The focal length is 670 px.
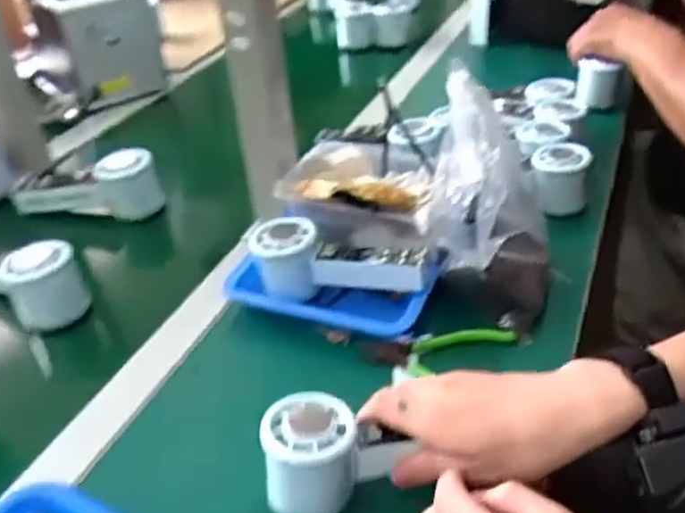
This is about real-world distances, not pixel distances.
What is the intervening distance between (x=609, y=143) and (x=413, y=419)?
0.606 metres

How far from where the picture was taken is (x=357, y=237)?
2.051ft

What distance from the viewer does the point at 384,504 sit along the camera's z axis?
42.7 centimetres

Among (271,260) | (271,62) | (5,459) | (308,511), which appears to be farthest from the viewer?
(5,459)

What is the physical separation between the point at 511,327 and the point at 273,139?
384 millimetres

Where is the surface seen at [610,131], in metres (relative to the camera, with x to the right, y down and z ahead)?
(0.358, -0.167, 0.873)

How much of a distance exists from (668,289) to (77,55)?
0.885m

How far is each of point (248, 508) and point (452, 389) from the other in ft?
0.632

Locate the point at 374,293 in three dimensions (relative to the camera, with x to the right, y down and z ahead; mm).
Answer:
(28, 31, 575)

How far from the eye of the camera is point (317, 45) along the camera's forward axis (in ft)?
4.689

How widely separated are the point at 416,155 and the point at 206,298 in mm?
253

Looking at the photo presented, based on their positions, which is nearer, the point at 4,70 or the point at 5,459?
the point at 4,70

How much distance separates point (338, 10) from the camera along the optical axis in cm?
117.4

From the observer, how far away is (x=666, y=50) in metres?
0.752

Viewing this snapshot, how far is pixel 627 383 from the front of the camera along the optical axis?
1.319 ft

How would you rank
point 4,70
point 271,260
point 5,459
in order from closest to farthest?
point 271,260 → point 4,70 → point 5,459

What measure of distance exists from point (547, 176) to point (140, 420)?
44.2 cm

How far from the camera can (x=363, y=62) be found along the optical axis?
1132 mm

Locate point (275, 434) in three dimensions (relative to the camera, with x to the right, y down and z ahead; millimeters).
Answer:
(-40, 107, 403)

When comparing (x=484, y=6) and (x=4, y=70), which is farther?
(x=484, y=6)

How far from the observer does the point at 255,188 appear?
887 mm

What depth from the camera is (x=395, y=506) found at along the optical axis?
0.426 meters

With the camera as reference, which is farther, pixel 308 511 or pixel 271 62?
pixel 271 62
